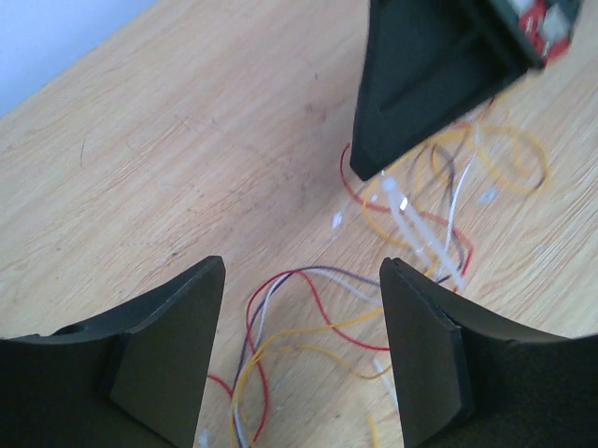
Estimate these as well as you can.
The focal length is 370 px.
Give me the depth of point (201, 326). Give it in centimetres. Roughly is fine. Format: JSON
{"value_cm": 12}

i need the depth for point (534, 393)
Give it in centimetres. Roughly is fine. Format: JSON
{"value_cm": 5}

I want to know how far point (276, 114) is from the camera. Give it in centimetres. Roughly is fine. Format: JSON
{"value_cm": 37}

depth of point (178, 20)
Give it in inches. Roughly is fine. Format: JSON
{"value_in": 19}

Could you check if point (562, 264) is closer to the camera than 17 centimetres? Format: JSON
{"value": false}

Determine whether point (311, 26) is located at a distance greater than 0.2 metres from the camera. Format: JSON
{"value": true}

